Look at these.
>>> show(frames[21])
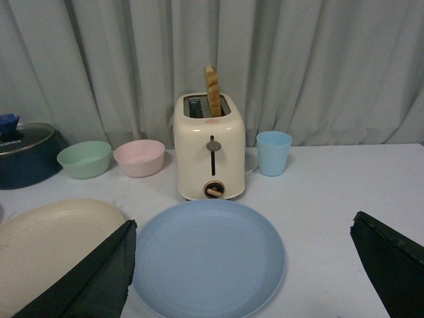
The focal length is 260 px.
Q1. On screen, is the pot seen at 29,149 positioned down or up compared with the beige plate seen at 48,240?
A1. up

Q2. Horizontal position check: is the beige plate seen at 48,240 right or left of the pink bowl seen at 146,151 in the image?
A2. left

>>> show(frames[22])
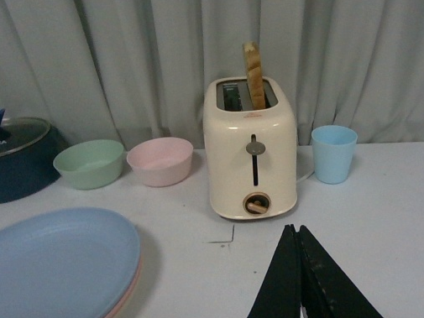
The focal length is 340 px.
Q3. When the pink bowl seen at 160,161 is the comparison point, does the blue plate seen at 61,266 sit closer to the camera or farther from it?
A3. closer

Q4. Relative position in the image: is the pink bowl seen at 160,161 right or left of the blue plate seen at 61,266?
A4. right

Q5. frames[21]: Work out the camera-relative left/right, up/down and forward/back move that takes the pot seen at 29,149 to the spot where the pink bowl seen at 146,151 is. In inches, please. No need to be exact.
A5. 9 right, 0 down, 4 forward

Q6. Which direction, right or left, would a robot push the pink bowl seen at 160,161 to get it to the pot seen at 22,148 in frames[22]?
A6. left

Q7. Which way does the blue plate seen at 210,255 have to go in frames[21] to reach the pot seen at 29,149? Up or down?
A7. up

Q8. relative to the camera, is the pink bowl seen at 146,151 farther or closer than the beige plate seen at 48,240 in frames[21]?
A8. farther

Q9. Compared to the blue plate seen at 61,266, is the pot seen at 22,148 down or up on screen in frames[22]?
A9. up

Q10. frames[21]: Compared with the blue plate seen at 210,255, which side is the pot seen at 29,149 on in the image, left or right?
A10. left

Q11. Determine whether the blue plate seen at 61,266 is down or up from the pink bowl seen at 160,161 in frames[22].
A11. down

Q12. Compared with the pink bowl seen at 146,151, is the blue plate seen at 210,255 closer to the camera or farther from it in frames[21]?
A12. closer

